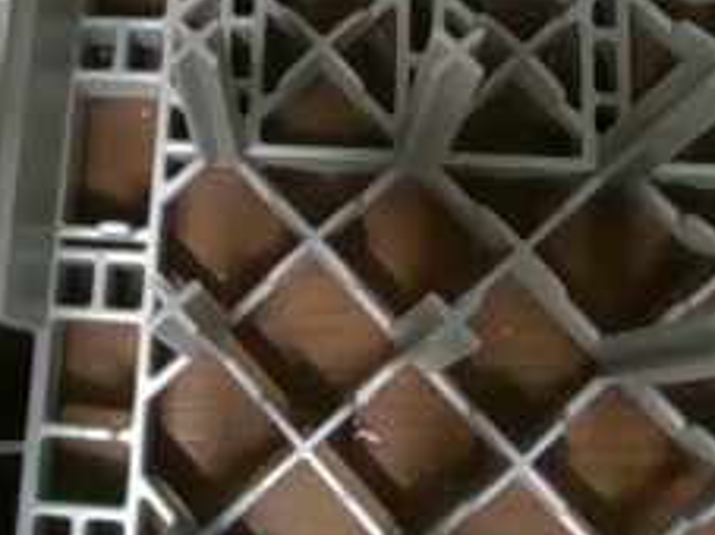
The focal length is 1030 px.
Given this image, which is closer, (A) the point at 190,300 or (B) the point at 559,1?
(A) the point at 190,300

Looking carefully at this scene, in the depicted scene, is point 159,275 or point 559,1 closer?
point 159,275

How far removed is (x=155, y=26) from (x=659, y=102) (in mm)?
134

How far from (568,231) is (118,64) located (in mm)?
132

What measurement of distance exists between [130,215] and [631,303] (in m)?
0.139

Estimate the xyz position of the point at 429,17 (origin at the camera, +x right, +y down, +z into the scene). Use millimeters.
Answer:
(20, -71, 291)

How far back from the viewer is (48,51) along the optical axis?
0.256 metres

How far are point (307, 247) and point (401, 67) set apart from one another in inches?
2.30

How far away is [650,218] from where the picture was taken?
11.46 inches

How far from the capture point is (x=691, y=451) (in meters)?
0.286

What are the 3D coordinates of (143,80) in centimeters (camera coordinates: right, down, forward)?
(-6.0, -5.2, 27.8)

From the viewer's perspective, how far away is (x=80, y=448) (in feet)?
0.882

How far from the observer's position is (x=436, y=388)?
286 millimetres

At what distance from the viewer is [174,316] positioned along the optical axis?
0.267 m

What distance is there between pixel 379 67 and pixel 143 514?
138 millimetres

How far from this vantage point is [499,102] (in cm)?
29.0

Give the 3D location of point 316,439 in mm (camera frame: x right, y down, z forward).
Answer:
(-12, 45, 273)

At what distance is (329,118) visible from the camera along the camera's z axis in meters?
0.288

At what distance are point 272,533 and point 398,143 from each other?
0.359 ft

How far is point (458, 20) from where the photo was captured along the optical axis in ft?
0.945
